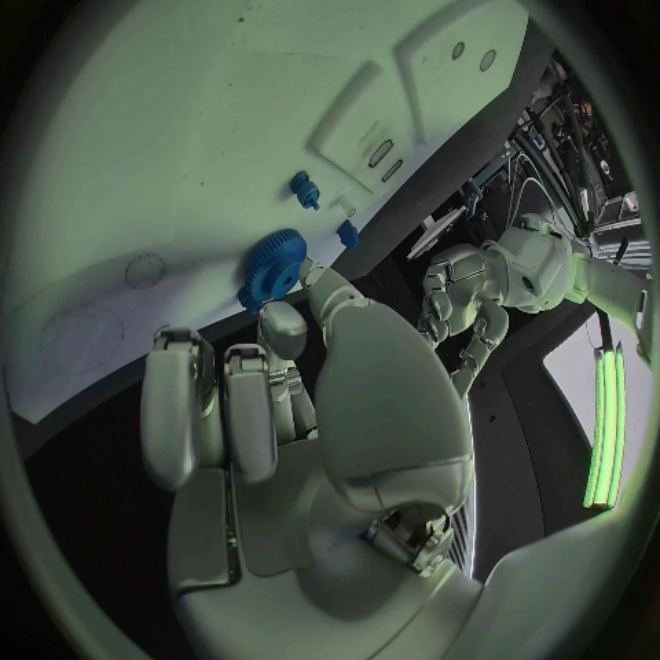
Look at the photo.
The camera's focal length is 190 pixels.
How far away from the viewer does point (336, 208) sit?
16.4cm.
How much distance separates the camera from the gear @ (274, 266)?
14.4cm.
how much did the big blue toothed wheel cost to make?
The photo can't tell me what it cost to make.
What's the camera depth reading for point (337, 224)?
19.4cm.
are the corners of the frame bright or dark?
The corners are dark, with the lens's round edge showing around the view.
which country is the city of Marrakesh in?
Marrakesh is in Morocco.
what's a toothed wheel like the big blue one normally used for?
passing rotation between shafts
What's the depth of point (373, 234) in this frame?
31.8cm.
